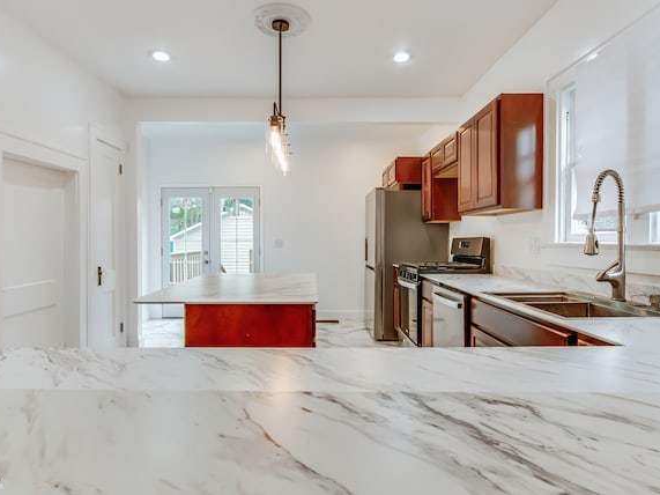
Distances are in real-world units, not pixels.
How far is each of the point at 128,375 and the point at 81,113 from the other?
350 centimetres

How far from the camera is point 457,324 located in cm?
248

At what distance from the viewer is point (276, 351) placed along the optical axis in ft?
2.52

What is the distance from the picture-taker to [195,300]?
7.23ft

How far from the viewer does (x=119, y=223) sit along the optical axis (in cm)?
396

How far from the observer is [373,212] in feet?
15.1

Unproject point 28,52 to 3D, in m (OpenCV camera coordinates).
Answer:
(-2.04, -1.32, 2.74)

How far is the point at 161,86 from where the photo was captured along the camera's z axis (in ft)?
12.3

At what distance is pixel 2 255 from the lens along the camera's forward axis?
2.59 meters

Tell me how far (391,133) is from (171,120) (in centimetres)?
276

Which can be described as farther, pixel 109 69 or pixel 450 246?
pixel 450 246

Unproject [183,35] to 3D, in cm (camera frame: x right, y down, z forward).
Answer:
(-103, -149, 282)

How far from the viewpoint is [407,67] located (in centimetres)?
330

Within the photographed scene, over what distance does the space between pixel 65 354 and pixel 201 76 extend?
3.33 meters

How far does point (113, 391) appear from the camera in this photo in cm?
56

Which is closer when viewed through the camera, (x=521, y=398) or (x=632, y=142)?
(x=521, y=398)

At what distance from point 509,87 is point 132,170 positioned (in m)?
3.57

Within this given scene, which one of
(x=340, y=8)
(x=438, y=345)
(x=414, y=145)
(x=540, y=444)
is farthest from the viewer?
(x=414, y=145)

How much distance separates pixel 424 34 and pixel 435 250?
2433 mm

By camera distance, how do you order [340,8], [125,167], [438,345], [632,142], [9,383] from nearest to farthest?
1. [9,383]
2. [632,142]
3. [340,8]
4. [438,345]
5. [125,167]

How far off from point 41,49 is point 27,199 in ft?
3.50

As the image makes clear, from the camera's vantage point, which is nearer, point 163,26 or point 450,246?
point 163,26

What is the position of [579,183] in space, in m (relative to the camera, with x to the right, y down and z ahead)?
(1.45, -0.37, 2.28)
